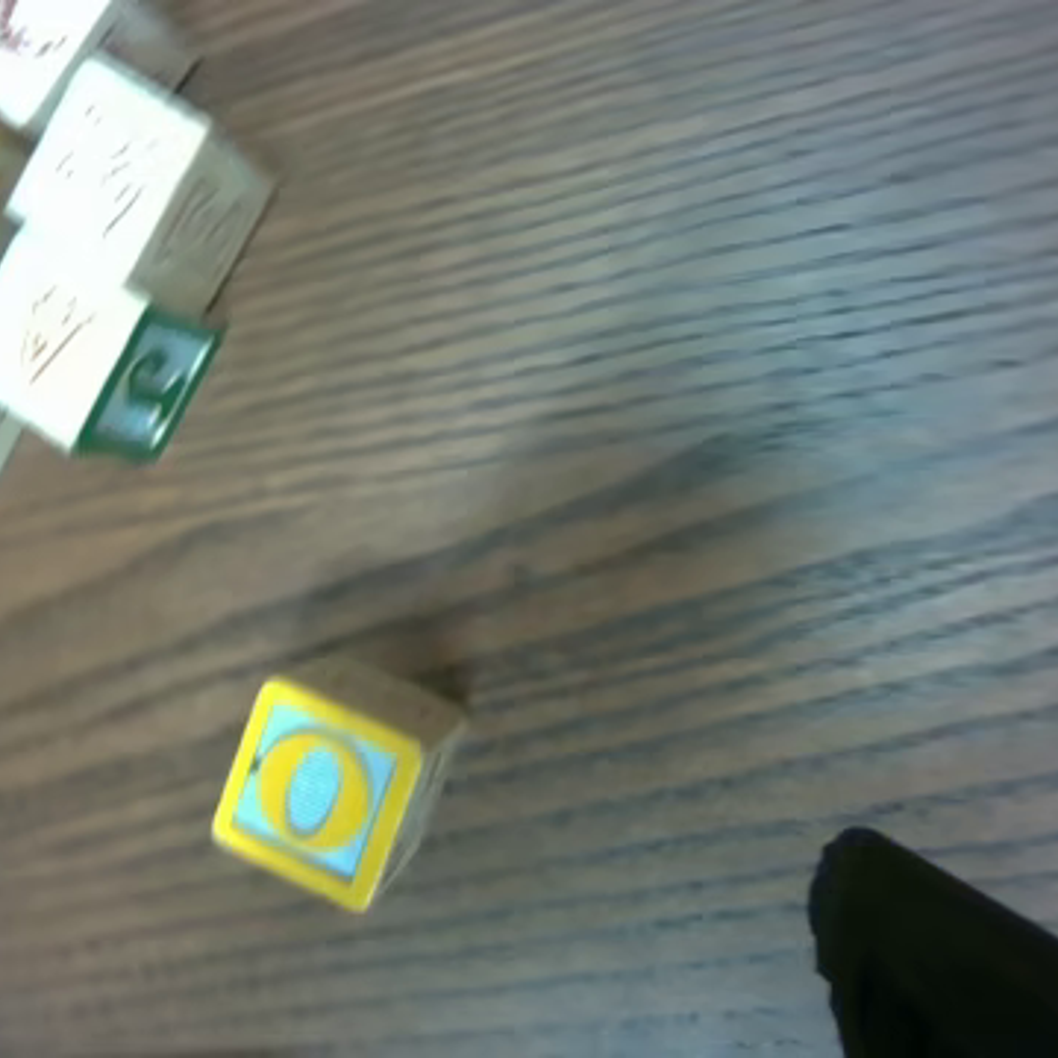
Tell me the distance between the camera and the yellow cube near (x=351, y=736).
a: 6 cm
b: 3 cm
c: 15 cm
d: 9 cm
c: 15 cm

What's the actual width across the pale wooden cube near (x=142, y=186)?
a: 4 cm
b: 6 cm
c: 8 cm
a: 4 cm

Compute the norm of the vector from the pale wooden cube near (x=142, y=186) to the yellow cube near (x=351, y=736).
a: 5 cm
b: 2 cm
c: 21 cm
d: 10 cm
d: 10 cm

